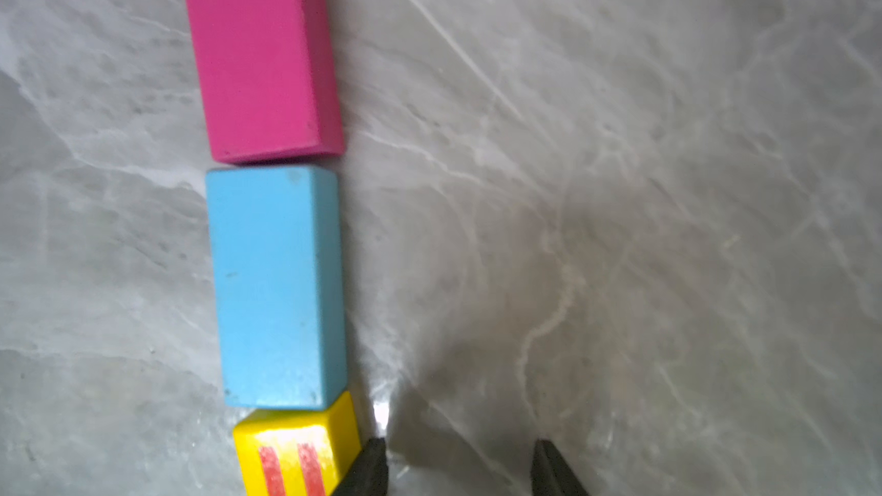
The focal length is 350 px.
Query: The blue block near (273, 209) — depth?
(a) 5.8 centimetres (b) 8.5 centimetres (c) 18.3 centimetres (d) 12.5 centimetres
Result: b
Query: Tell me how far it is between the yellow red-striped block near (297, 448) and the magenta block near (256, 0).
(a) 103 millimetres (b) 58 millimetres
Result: a
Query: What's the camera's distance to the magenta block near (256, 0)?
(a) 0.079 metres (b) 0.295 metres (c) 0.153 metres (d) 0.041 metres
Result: a
